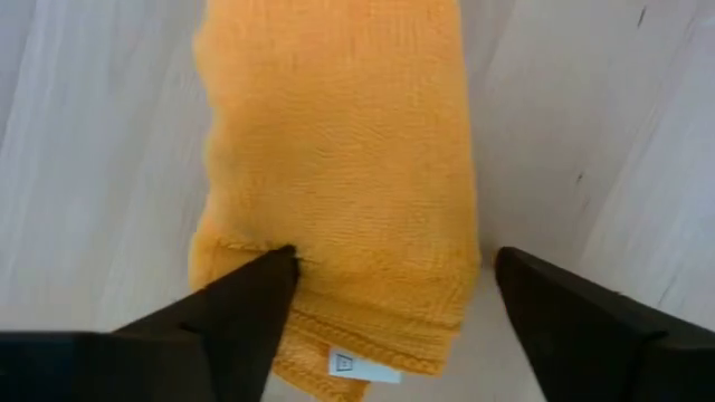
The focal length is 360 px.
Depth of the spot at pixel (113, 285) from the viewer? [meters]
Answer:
It's roughly 0.117 meters from the lens.
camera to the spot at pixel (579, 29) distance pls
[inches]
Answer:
The spot at pixel (579, 29) sits about 3.8 inches away.
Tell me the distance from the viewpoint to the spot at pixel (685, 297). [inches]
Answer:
Around 4.0 inches.
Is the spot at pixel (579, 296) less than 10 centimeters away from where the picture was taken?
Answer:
Yes.
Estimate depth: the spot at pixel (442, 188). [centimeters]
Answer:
Its depth is about 10.2 centimeters.
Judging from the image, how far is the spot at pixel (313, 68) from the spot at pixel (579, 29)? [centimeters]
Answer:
I'd say 7.4 centimeters.
